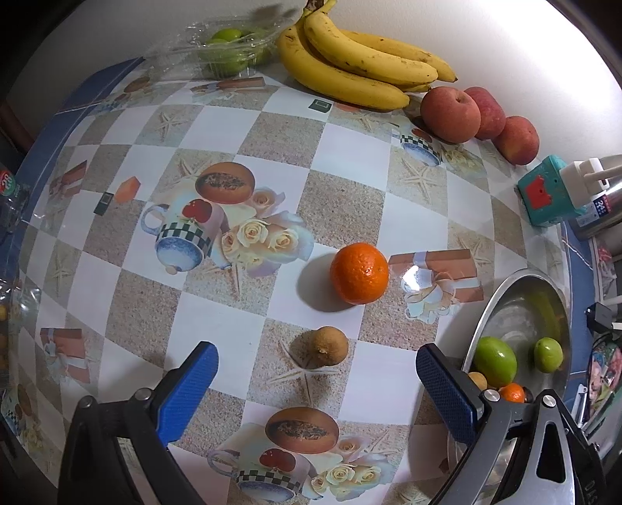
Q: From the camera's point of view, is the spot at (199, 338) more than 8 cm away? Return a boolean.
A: true
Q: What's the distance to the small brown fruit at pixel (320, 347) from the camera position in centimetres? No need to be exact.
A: 14 cm
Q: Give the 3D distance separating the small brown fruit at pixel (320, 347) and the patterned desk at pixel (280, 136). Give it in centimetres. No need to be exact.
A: 18 cm
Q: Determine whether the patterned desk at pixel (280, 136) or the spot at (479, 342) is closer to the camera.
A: the spot at (479, 342)
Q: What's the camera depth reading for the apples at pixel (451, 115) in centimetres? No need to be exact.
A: 18 cm
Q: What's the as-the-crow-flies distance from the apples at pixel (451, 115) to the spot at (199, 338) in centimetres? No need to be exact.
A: 31 cm
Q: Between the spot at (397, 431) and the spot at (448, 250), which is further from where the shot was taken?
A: the spot at (448, 250)
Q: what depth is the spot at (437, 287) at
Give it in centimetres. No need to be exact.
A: 18 cm
